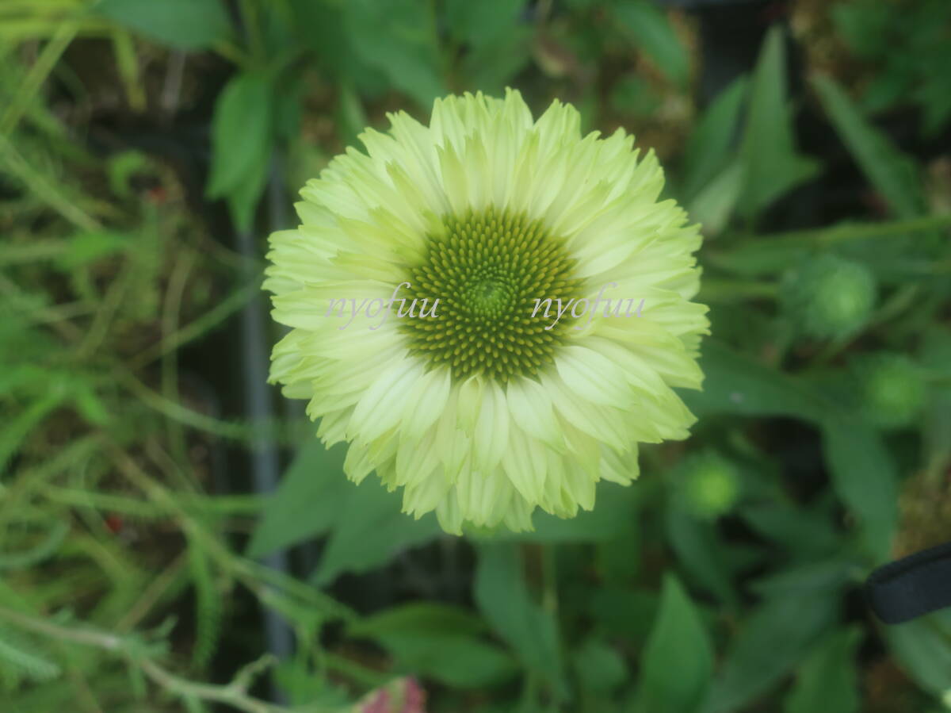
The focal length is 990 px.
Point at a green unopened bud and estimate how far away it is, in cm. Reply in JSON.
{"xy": [828, 297], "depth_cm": 20.7}
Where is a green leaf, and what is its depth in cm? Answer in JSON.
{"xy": [770, 133], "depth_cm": 24.3}
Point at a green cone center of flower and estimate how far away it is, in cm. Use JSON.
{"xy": [490, 295], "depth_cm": 19.0}
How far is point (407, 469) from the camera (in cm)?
16.7
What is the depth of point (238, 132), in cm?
23.2
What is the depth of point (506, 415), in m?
0.175
